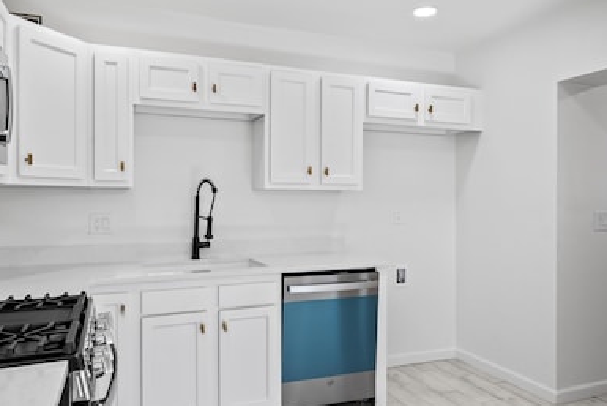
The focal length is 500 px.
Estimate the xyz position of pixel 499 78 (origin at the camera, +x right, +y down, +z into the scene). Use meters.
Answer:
(1.45, -0.92, 3.63)

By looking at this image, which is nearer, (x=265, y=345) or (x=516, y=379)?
(x=265, y=345)

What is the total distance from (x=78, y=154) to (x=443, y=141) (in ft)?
9.09

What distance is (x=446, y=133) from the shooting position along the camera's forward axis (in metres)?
4.04

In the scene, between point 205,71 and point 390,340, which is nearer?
point 205,71

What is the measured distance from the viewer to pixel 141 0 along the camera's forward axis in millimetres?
3028

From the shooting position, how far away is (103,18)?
3075 millimetres

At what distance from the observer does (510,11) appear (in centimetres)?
315

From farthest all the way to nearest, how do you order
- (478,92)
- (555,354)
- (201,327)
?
1. (478,92)
2. (555,354)
3. (201,327)

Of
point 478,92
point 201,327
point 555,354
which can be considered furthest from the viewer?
point 478,92

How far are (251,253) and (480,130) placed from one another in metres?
1.97

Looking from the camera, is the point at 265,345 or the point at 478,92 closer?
the point at 265,345

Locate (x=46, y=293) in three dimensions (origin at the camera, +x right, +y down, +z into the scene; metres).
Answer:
(-1.13, 0.39, 2.21)

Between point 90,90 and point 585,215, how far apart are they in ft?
10.5

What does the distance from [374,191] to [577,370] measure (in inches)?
72.1

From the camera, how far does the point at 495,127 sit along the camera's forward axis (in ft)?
12.0

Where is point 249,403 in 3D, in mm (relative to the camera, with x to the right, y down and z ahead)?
(-297, 1115, 2798)

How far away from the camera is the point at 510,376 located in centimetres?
356

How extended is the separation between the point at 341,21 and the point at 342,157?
93 cm

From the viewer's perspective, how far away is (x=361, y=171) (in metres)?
3.47

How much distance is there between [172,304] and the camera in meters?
2.62

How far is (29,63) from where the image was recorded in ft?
7.95

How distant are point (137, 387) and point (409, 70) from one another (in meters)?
2.97
